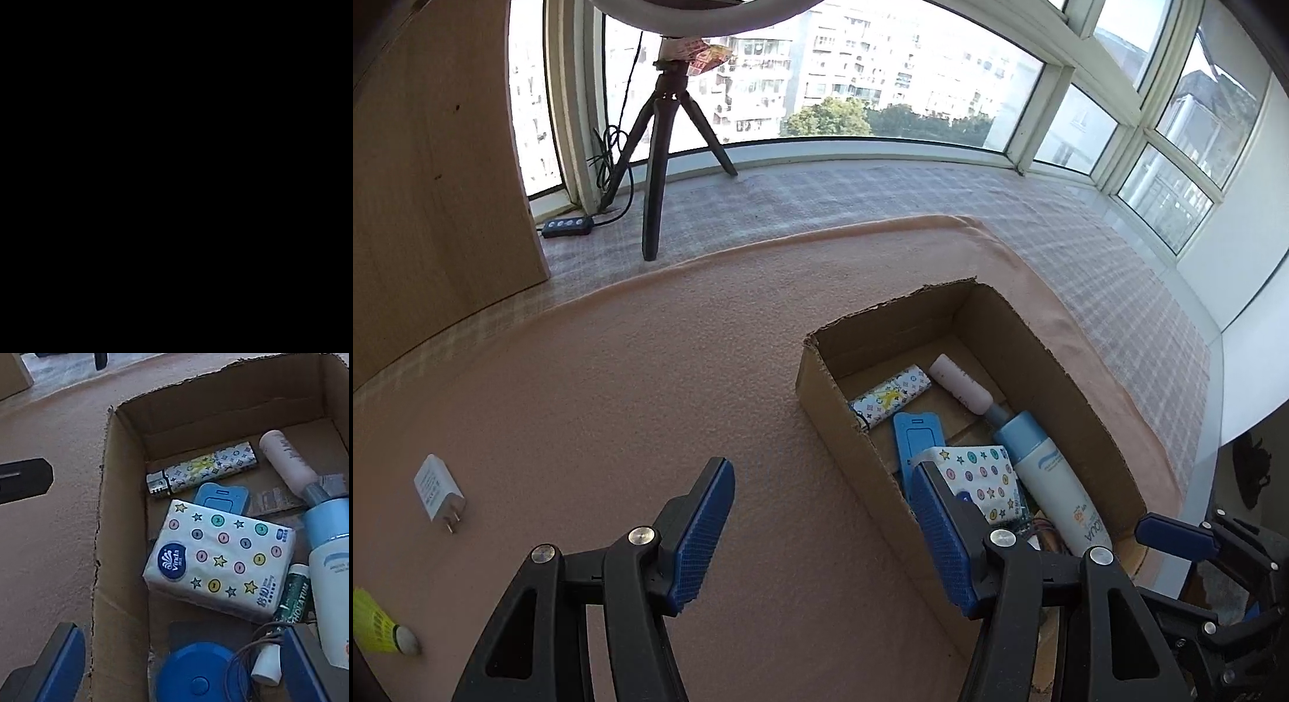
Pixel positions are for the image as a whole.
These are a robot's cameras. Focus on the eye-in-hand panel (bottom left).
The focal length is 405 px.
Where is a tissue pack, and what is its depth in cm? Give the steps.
Location: (219, 567)
Endpoints: (156, 541), (285, 578)
Size in the image = sqrt((285 - 156)^2 + (578 - 541)^2) = 134 px
True size: about 7.4 cm
Distance from the camera = focal length * true size / size in the image = 405 * 7.4 / 134 = 22.4 cm
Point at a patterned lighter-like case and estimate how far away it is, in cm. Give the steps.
Location: (202, 474)
Endpoints: (148, 487), (254, 453)
Size in the image = sqrt((254 - 148)^2 + (487 - 453)^2) = 111 px
True size: about 8.1 cm
Distance from the camera = focal length * true size / size in the image = 405 * 8.1 / 111 = 29.6 cm
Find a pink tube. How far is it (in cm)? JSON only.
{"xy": [287, 459], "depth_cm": 25.5}
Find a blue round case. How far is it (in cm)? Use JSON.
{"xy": [195, 685], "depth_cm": 20.1}
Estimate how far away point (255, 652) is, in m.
0.205
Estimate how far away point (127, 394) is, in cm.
40.5
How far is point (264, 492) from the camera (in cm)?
27.5
